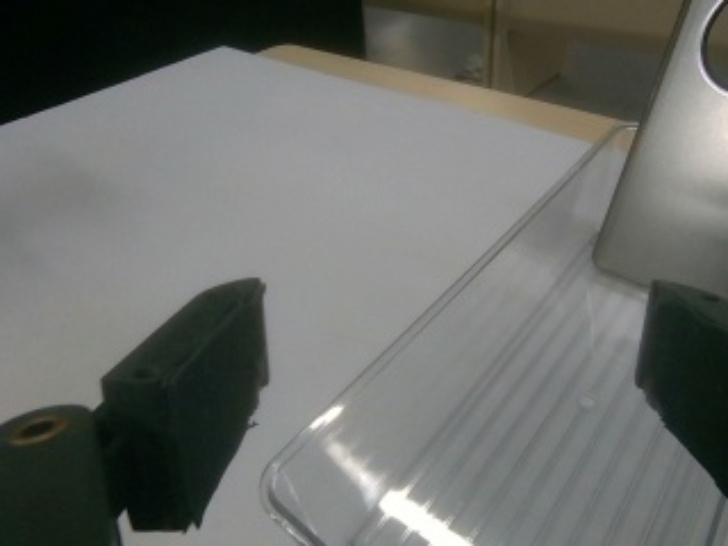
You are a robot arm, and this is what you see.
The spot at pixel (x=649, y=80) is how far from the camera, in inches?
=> 79.8 inches.
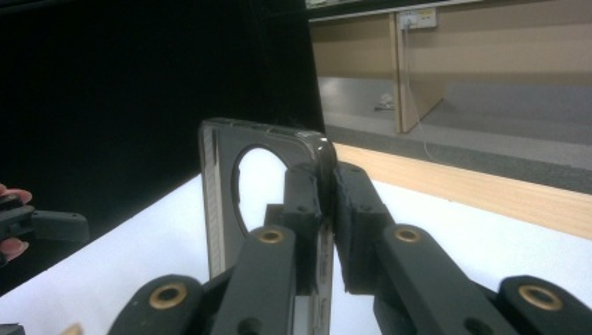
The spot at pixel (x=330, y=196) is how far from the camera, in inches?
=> 4.4 inches.
